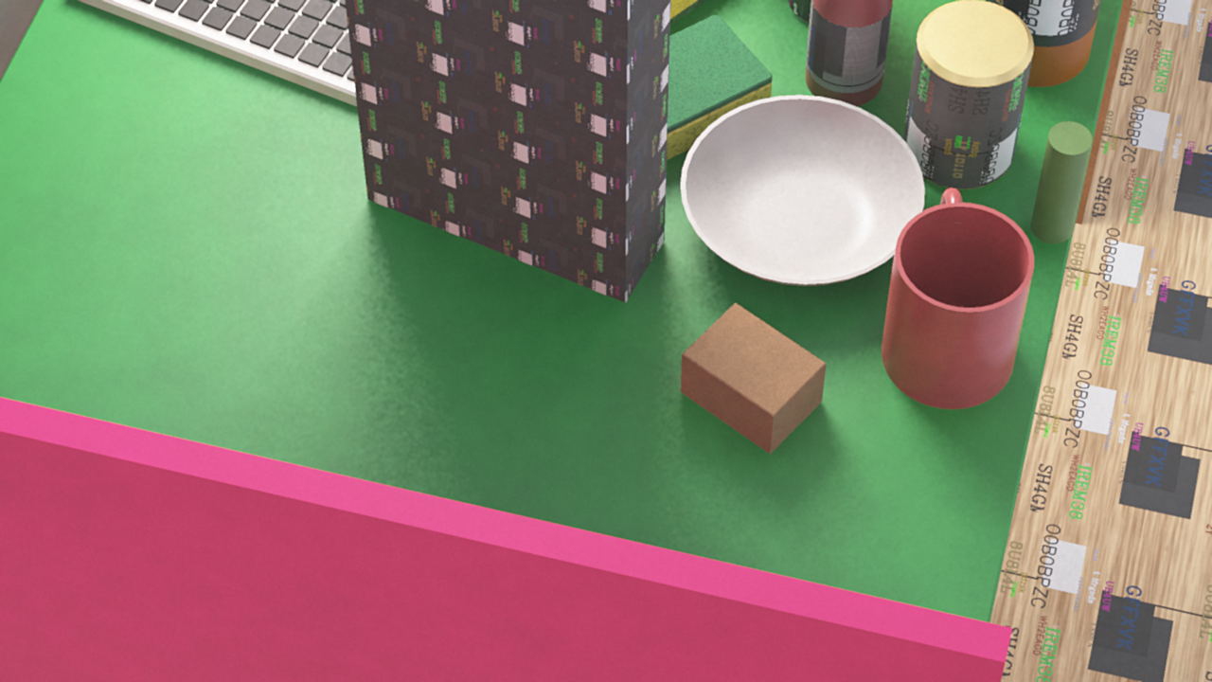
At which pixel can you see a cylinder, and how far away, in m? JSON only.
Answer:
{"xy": [1060, 182], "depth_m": 1.712}

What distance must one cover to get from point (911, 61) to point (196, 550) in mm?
662

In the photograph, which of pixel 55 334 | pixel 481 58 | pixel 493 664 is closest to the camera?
pixel 493 664

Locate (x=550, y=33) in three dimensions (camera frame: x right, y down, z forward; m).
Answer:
(-0.032, -0.177, 1.562)

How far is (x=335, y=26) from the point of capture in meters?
1.86

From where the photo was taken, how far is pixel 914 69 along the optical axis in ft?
5.71

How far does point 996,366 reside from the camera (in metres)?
1.66

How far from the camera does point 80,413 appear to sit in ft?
5.52

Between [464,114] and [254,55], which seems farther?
[254,55]

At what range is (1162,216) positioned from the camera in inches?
104.79

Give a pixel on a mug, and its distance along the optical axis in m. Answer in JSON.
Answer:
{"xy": [961, 275], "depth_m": 1.705}

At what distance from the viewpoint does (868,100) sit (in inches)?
72.18

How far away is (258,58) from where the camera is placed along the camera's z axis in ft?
6.04

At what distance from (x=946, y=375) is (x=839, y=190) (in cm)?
18.3

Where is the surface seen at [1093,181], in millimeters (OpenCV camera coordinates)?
(483, -158, 2688)

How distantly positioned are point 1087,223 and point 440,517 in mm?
1412

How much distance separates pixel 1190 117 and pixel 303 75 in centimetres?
120.5

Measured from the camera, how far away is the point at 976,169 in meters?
1.77
